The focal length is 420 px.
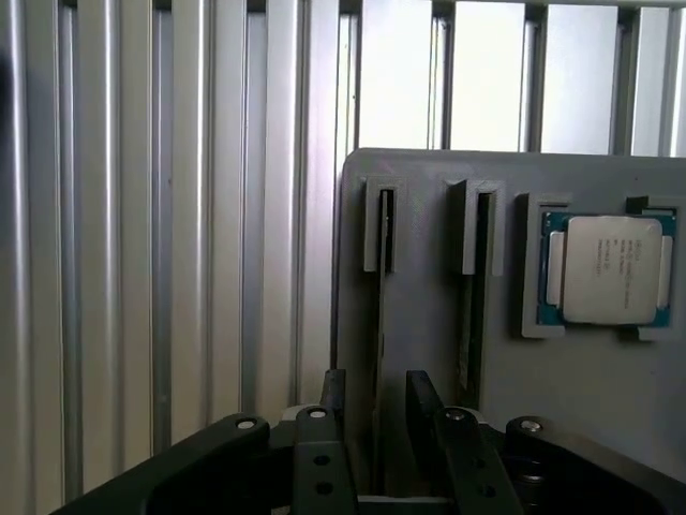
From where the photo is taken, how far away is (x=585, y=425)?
7.10 inches

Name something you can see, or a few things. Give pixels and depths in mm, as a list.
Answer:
- grey holder (429,216): 176 mm
- ram (379,312): 162 mm
- processor chip (612,269): 163 mm

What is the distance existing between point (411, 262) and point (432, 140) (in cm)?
5.4

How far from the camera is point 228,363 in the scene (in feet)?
0.611

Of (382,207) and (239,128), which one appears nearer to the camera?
(382,207)

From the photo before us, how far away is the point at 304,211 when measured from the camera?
183mm

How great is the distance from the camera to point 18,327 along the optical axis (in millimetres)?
186

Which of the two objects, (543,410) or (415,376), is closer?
(415,376)

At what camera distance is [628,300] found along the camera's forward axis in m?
0.164

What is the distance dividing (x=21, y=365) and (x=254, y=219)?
123 mm

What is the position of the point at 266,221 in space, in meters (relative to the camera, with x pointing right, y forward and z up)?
(-0.033, 0.183, 0.018)

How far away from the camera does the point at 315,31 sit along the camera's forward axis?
0.588ft

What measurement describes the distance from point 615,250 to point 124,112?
0.690ft

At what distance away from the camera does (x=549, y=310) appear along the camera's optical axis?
6.57 inches

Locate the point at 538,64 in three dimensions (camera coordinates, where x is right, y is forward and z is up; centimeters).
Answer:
(8.6, 18.2, 8.6)

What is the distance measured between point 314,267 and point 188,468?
0.359 feet

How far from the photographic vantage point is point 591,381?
17.9cm
